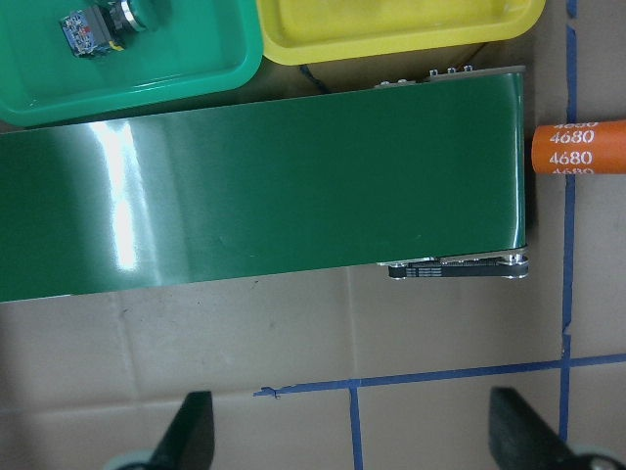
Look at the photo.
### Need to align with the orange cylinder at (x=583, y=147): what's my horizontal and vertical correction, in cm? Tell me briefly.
Just 22.2 centimeters to the right and 11.3 centimeters up.

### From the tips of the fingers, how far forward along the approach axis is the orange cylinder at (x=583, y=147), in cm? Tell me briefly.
24.5 centimeters.

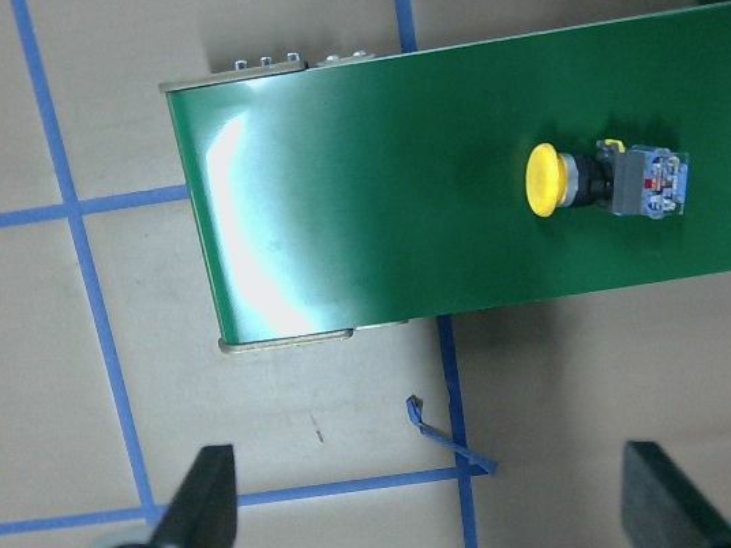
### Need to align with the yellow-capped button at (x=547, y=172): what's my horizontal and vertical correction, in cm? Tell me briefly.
Just 7.2 centimeters to the right and 6.6 centimeters up.

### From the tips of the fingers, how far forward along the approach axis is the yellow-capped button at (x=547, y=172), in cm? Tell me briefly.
17.1 centimeters.

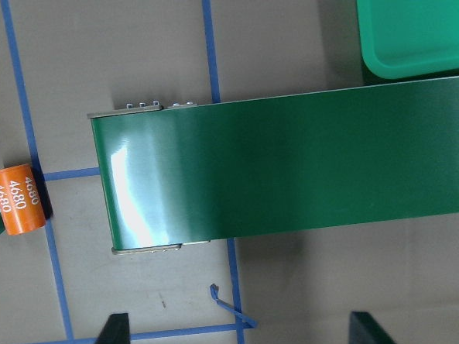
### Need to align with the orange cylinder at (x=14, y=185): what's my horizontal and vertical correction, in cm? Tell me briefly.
Just 24.8 centimeters to the left and 3.2 centimeters up.

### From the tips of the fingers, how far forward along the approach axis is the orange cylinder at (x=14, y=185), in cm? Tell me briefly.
26.8 centimeters.

